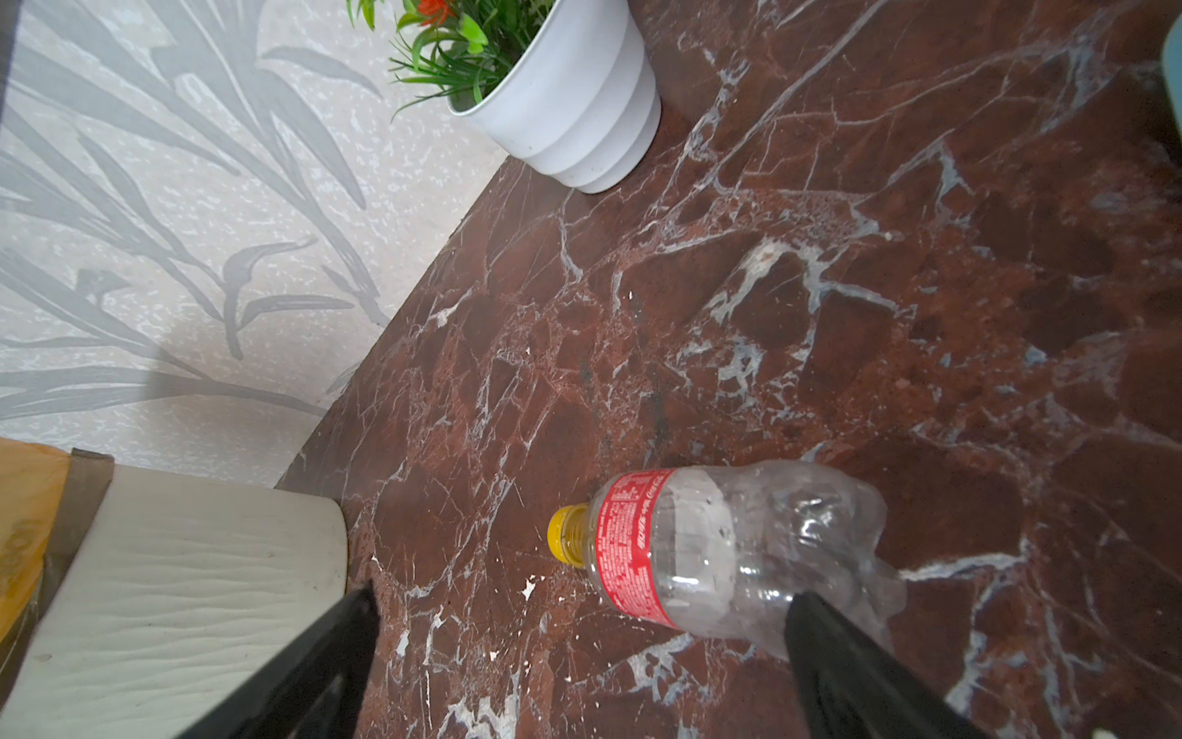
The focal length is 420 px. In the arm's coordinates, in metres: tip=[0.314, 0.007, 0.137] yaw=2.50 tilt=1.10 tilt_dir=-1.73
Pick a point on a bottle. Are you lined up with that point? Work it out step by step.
Bottle: pixel (699, 547)
Spot straight below the gripper: (711, 598)
Error right in the picture ≈ -0.001 m
Error up in the picture ≈ 0.015 m
Picture right, in the arm's axes = (cos(yaw), sin(yaw)) = (cos(2.50), sin(2.50)) = (-0.801, 0.598)
Picture up, in the arm's axes = (-sin(yaw), cos(yaw)) = (-0.598, -0.801)
Move = error right · picture right + error up · picture up = -0.001 · (-0.801, 0.598) + 0.015 · (-0.598, -0.801) = (-0.008, -0.013) m
Goal = tip + move = (0.314, 0.007) + (-0.008, -0.013) = (0.306, -0.006) m
Length of the move = √((-0.008)² + (-0.013)²) = 0.015 m
Lined up (within 0.02 m)? 0.015 < 0.02, so yes
